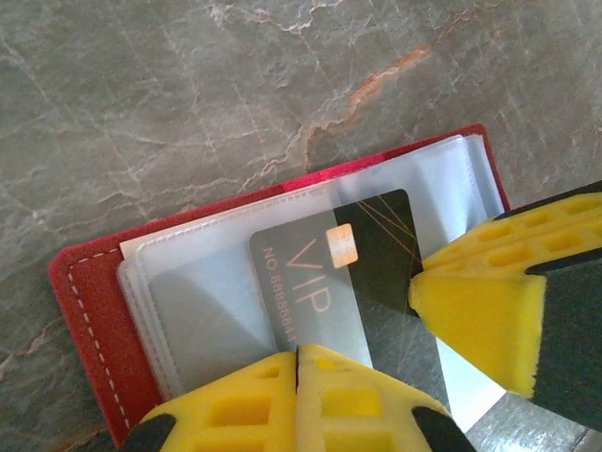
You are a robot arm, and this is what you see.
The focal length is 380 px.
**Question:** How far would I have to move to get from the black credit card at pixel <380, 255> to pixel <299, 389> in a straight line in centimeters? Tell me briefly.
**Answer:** About 5.5cm, straight-line.

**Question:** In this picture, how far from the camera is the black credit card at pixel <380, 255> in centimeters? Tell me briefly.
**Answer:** I'd estimate 11.3cm.

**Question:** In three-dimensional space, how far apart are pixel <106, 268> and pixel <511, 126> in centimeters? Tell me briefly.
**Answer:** Straight line: 18.3cm.

